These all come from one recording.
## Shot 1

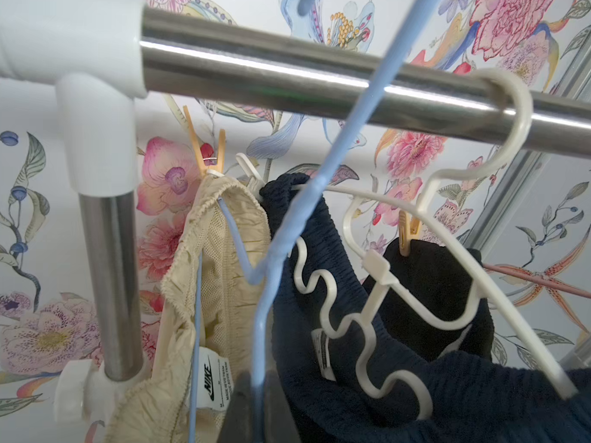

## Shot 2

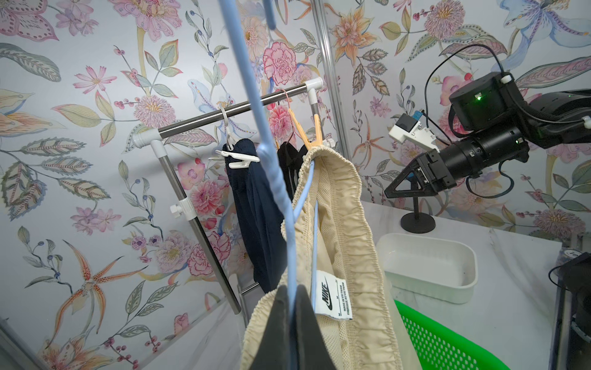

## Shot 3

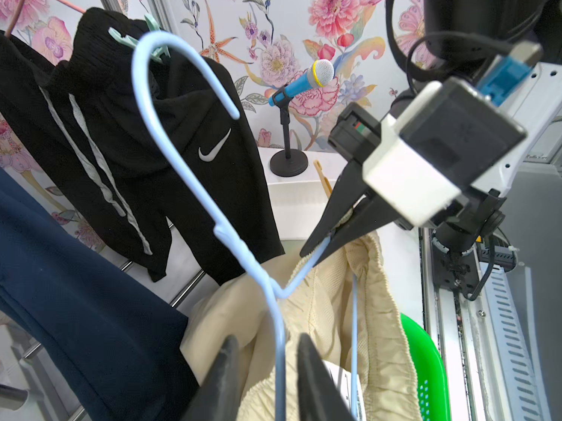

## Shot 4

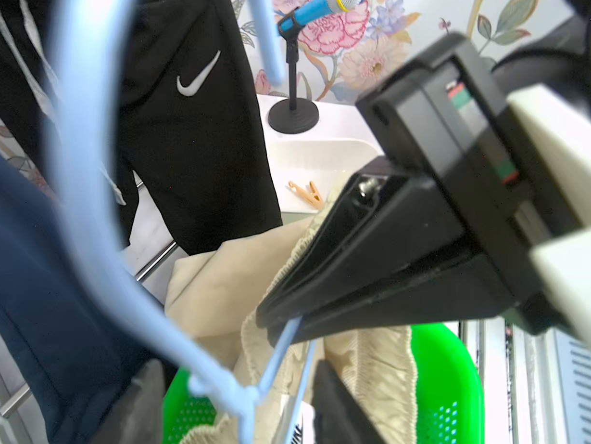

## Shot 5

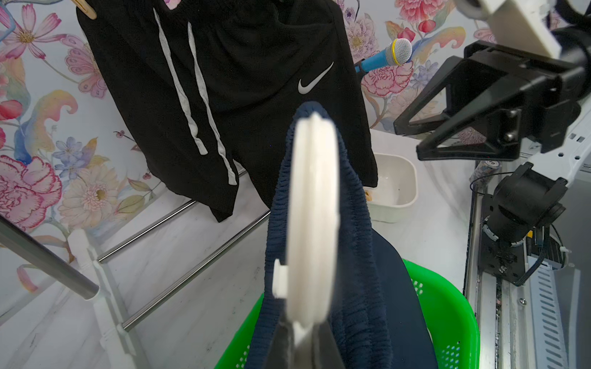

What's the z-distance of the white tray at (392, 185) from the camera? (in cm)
59.9cm
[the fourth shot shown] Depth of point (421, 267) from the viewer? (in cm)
11.3cm
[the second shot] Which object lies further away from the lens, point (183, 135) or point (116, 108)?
Point (183, 135)
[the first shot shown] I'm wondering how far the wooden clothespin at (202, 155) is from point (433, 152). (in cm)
40.6cm
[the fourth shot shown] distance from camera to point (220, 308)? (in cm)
33.1cm
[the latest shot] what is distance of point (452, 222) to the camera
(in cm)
51.4cm
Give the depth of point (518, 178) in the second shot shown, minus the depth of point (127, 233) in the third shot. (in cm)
18.9cm
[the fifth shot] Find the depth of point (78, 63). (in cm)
48.5cm
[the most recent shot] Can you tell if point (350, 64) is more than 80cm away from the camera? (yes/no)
No
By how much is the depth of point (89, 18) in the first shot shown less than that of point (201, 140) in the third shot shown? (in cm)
23.2cm
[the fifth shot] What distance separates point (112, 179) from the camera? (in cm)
58.8cm
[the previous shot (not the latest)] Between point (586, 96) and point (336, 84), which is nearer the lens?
Point (586, 96)
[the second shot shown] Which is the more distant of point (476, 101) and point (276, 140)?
Point (276, 140)
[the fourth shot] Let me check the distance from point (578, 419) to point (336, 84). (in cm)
65.8cm
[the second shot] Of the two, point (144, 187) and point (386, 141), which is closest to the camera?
Point (144, 187)
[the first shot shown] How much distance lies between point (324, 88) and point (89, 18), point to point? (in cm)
6.9cm
